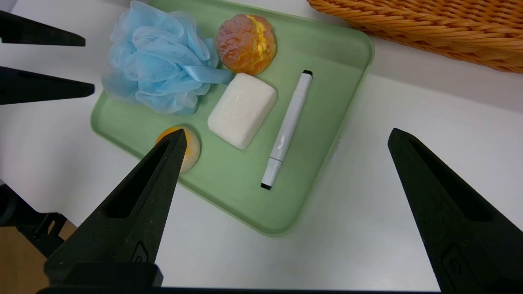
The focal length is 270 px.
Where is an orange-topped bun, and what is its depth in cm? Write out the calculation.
Position in the image: (246, 35)
Endpoints: (217, 44), (276, 44)
Size in pixels = 276 - 217 = 59 px
Real size ≈ 7.5 cm
Distance = focal length × real size / size in pixels = 270 × 7.5 / 59 = 34.3 cm
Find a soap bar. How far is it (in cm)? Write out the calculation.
Position in the image: (244, 106)
Endpoints: (223, 139), (260, 80)
Size in pixels = √((260 - 223)² + (139 - 80)²) = 70 px
Real size ≈ 8.5 cm
Distance = focal length × real size / size in pixels = 270 × 8.5 / 70 = 32.8 cm
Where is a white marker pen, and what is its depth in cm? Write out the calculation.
Position in the image: (280, 148)
Endpoints: (265, 188), (309, 70)
Size in pixels = √((309 - 265)² + (188 - 70)²) = 126 px
Real size ≈ 15.2 cm
Distance = focal length × real size / size in pixels = 270 × 15.2 / 126 = 32.6 cm
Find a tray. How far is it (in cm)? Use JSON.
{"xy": [327, 49], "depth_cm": 33.7}
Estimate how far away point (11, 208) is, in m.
0.51
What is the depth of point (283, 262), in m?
0.30
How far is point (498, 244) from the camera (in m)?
0.07
